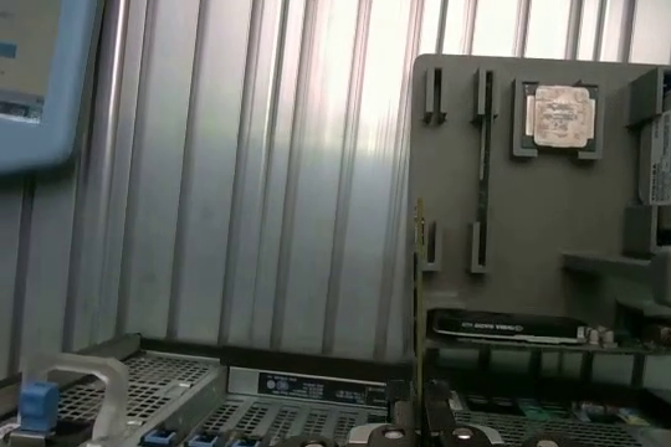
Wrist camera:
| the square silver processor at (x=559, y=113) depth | 34.4 cm. |
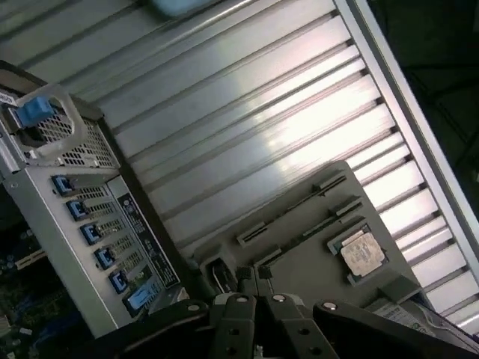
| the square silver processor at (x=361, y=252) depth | 34.2 cm. |
